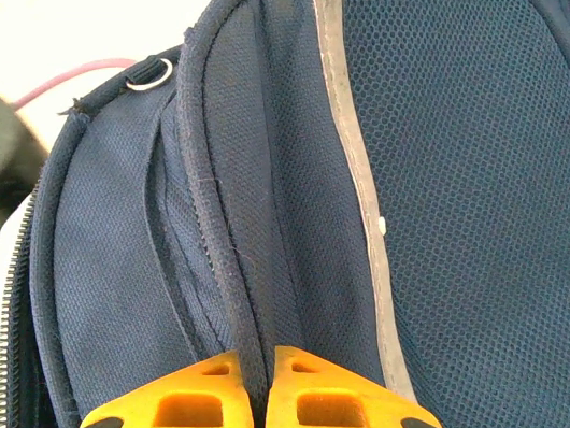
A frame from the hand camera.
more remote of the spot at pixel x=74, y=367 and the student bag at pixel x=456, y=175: The student bag at pixel x=456, y=175.
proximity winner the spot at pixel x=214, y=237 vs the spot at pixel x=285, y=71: The spot at pixel x=214, y=237.
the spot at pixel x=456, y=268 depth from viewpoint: 12.9 cm.
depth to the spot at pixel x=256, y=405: 7.3 cm.
